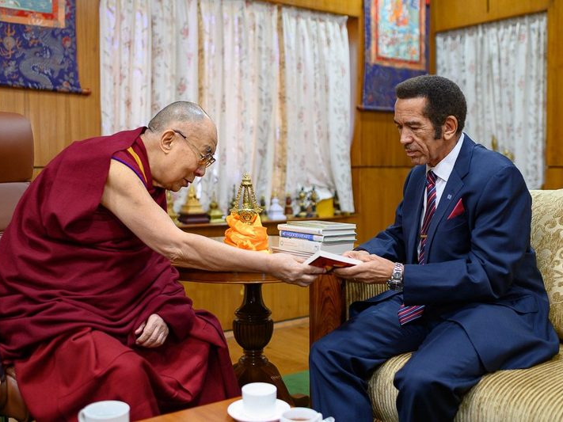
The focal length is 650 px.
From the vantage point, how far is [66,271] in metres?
1.89

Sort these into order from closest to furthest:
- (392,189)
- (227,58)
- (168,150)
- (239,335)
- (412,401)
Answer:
1. (412,401)
2. (168,150)
3. (239,335)
4. (227,58)
5. (392,189)

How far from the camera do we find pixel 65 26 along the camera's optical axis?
3.68 m

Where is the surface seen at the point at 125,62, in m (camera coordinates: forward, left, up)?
(3.99, 0.96, 0.91)

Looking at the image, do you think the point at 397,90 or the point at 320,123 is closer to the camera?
the point at 397,90

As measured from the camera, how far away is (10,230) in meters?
1.97

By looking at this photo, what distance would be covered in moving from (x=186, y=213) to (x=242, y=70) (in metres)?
1.09

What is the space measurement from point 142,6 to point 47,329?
2765 mm

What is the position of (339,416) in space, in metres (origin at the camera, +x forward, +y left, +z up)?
(1.91, -0.17, -0.61)

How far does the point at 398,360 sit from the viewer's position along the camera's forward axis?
6.44 ft

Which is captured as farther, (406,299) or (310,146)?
(310,146)

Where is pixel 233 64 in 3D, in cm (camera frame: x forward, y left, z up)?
(447, 33, 101)

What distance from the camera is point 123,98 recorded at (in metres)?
3.99

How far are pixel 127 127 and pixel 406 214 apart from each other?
230cm

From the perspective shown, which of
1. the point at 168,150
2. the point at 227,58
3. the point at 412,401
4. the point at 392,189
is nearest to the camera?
the point at 412,401

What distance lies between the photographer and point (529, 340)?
1831mm

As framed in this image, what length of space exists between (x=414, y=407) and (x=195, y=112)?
43.0 inches

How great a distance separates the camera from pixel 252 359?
2721mm

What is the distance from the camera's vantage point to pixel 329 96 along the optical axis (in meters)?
4.93

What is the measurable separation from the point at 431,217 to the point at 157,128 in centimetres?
91

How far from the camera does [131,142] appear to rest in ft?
6.57

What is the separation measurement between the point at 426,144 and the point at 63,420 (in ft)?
4.39

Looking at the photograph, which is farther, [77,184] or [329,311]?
[329,311]
